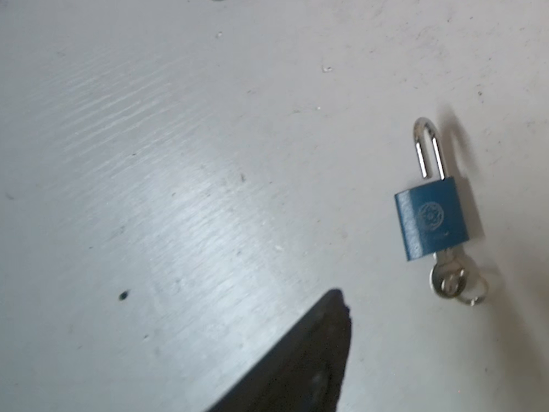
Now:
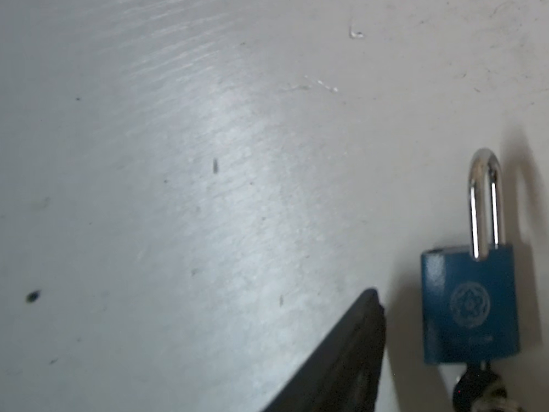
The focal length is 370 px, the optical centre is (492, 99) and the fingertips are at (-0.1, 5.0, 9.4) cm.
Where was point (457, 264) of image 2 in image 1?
[418, 193]
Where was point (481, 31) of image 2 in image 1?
[412, 49]
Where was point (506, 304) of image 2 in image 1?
[454, 211]
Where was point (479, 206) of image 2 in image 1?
[424, 152]
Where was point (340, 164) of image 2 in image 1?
[330, 156]
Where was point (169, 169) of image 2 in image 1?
[210, 186]
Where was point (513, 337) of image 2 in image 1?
[462, 230]
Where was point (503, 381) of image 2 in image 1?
[461, 261]
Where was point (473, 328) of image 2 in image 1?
[434, 230]
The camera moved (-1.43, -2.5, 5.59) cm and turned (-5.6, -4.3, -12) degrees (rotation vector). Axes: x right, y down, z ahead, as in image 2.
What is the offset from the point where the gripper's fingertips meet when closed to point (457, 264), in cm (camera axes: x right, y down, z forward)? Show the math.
Same point in image 1: (418, 193)
Lens distortion: small
Without the rotation = (418, 193) rotated by (5.6, 4.3, 12) degrees = (434, 141)
Shift in y = 141 − 264 = -123 px
Pixels from centre = 141 − 99 = 42 px
Depth = (focal length × move down − pixels from centre × move ahead) ÷ shift = (370 × (-2.5) − 42 × 5.59) ÷ (-123) = (-925 − 234.78) ÷ (-123) = -1159.78 ÷ (-123) = 9.4 cm
Right of the camera ≈ -0.9 cm
Down from the camera ≈ 3.9 cm
Offset = (right, down, depth) − fingertips = (-0.9, 3.9, 9.4) − (-0.1, 5.0, 9.4) = (-0.8, -1.1, 0.0) cm
Between the fingers? maybe
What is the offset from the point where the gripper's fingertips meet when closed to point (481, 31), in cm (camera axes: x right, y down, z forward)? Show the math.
Same point in image 1: (412, 49)
Lens distortion: small
Without the rotation = (412, 49) rotated by (5.6, 4.3, 12) degrees = (455, 0)
Shift in y = 0 − 31 = -31 px
Pixels from centre = 0 − 99 = -99 px
Depth = (focal length × move down − pixels from centre × move ahead) ÷ shift = (370 × (-2.5) − (-99) × 5.59) ÷ (-31) = (-925 − (-553.41)) ÷ (-31) = -371.59 ÷ (-31) = 12.0 cm
Right of the camera = (x − centre x) × depth ÷ focal length = (481 − 492) × 12.0 ÷ 370 = -0.4 cm
Down from the camera = (y − centre y) × depth ÷ focal length = (31 − 99) × 12.0 ÷ 370 = -2.2 cm
Offset = (right, down, depth) − fingertips = (-0.4, -2.2, 12.0) − (-0.1, 5.0, 9.4) = (-0.3, -7.2, 2.6) cm
Between the fingers? no
